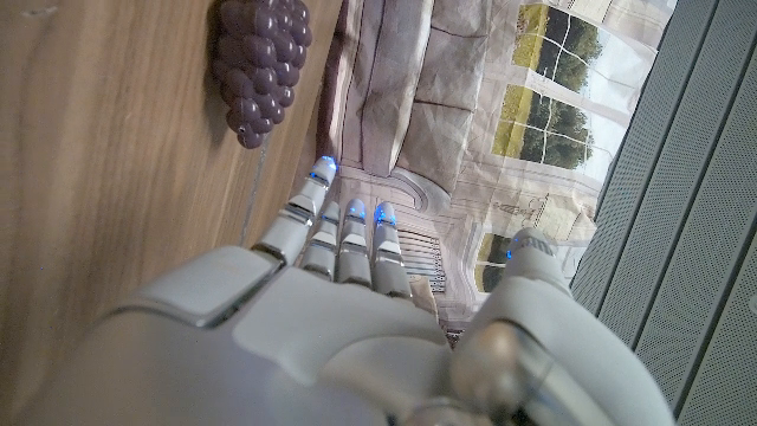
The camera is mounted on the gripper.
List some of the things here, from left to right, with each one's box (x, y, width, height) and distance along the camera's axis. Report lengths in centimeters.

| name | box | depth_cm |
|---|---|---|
| purple grape bunch | [212, 0, 100, 148] | 19.0 |
| crumpled printed backdrop sheet | [319, 0, 356, 329] | 63.0 |
| grey perforated panel | [571, 0, 146, 314] | 123.1 |

